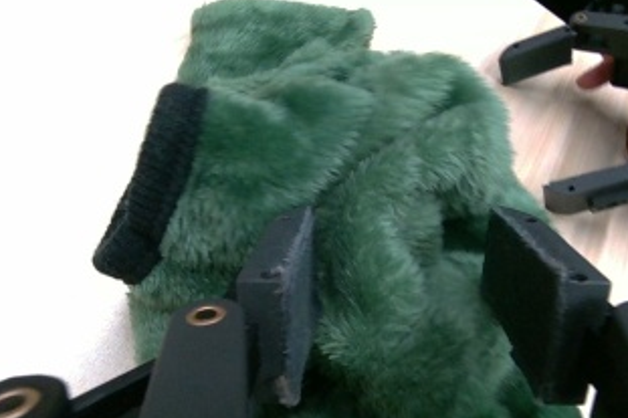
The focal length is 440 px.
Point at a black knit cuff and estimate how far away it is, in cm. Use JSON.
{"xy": [152, 184], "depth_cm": 9.5}
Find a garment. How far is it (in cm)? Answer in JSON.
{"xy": [380, 154], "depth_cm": 10.7}
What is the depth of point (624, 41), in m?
0.226
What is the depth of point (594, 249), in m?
0.220
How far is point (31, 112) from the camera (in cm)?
14.8
